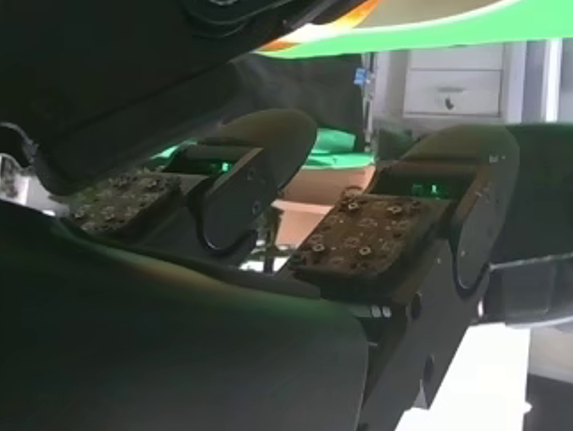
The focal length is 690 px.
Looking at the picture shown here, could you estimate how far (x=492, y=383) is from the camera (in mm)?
2341

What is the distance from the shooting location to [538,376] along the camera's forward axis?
4370 mm

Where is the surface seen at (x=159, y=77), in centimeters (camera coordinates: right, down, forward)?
(-1.4, -1.5, 7.8)

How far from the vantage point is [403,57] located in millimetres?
2215

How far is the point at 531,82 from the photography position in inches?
79.06

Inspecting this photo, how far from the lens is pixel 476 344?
2379 mm

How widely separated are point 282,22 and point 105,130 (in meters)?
0.03

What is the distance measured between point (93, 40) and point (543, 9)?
19.79 inches

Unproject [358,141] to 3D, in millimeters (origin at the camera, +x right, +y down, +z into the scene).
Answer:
(139, -143, 1326)

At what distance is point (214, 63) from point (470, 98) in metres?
2.09

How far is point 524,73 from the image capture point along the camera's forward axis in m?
2.01

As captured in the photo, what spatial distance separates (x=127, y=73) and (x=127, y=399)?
3.4 cm

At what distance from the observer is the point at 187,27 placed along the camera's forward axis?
8.0cm

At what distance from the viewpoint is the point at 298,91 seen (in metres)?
1.19

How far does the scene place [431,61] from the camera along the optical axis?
7.023ft

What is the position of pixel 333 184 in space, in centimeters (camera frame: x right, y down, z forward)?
(16.8, -11.1, 243.7)
